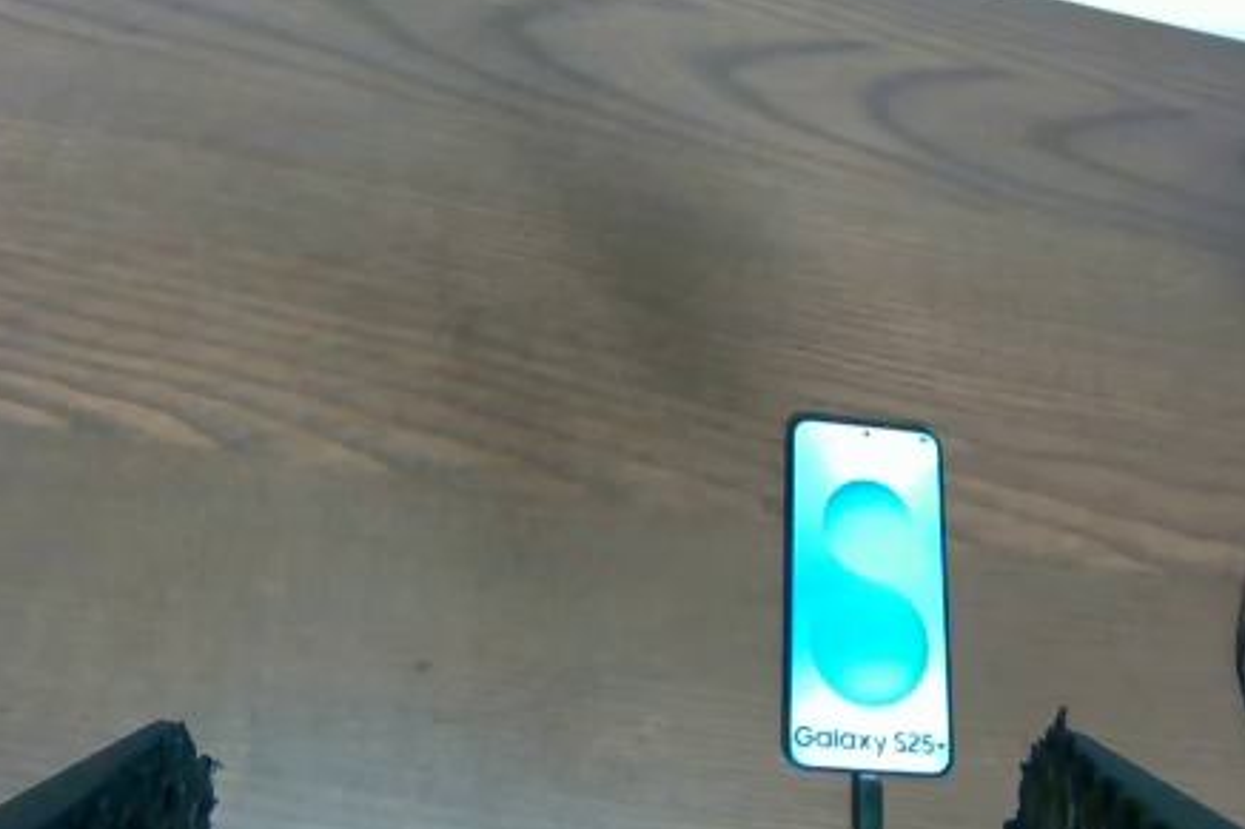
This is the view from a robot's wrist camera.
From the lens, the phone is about 40.0cm away.
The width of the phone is 7.6cm.
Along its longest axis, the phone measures 15.6cm.
